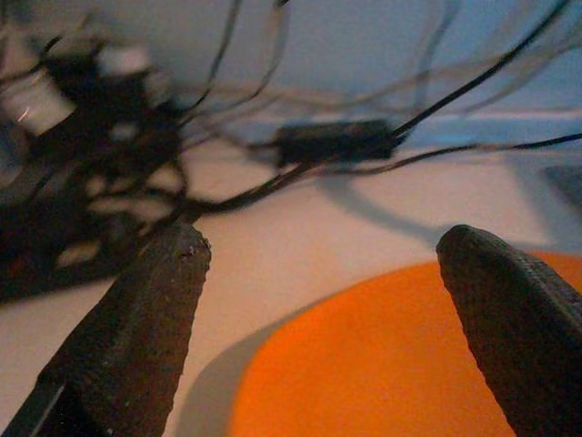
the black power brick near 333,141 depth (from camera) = 38.9 cm
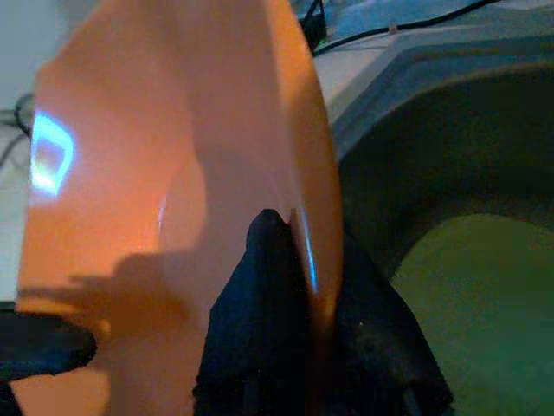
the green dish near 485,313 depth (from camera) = 29.5 cm
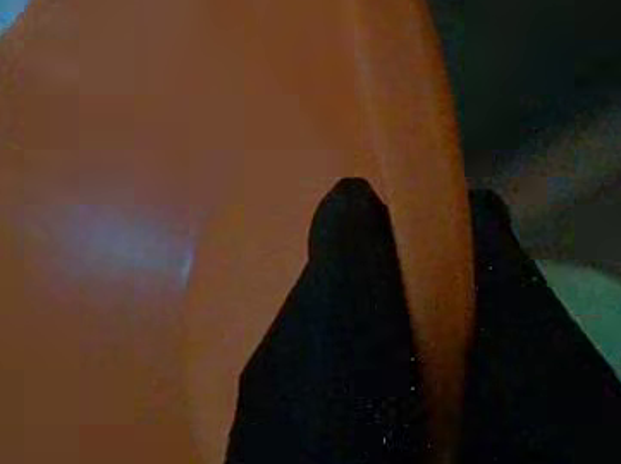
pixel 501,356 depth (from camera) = 6.3 cm
